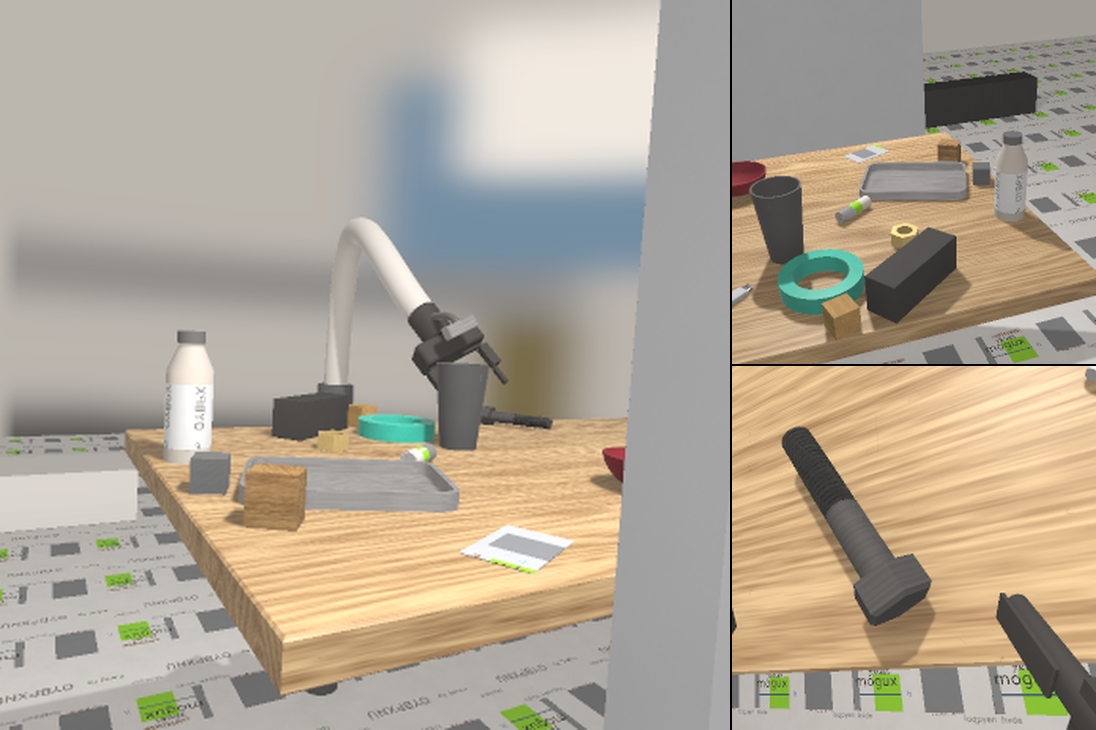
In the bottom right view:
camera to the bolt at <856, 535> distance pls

5.9 inches

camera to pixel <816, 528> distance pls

7.4 inches

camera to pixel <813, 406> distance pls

8.1 inches

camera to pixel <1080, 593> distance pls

5.6 inches

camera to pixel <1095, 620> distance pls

5.5 inches

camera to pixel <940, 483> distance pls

6.6 inches

